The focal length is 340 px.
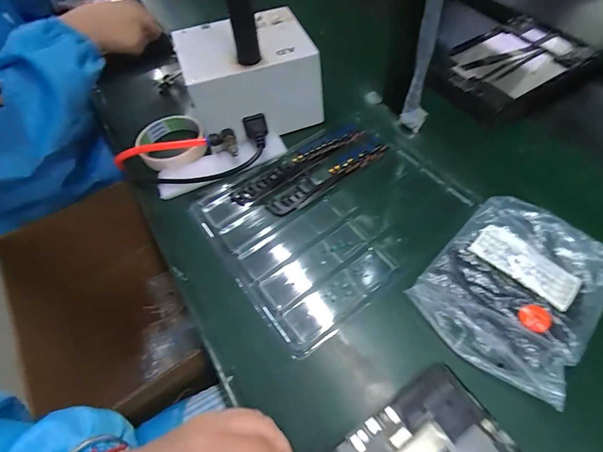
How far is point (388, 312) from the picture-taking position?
324 mm

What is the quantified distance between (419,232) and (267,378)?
212 millimetres

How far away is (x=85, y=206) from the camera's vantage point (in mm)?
652

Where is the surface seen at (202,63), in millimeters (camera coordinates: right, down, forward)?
(-143, -240, 516)

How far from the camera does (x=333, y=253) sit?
0.364 m

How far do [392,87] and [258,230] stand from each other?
0.276 metres

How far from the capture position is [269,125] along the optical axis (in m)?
0.456

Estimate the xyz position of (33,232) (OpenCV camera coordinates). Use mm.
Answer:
(-465, 10, 644)

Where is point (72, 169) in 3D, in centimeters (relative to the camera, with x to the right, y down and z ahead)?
(-38.8, -9.7, 62.3)

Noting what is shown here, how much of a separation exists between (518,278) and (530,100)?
279 mm

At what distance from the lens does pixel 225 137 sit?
0.434m

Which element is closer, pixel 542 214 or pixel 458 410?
pixel 458 410

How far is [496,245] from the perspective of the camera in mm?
324

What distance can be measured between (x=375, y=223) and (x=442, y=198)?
0.291 ft

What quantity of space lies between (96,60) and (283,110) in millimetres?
241

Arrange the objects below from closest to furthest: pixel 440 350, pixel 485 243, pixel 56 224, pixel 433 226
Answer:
pixel 440 350, pixel 485 243, pixel 433 226, pixel 56 224

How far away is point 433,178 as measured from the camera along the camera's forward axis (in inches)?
15.74

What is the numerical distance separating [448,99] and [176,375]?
21.32 inches

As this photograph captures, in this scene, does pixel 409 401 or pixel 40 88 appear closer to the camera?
pixel 409 401

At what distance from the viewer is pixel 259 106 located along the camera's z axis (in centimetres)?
42.7

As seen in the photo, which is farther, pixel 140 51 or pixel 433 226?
pixel 140 51

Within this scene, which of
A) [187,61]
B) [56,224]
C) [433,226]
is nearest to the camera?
[433,226]

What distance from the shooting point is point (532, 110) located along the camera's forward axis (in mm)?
430
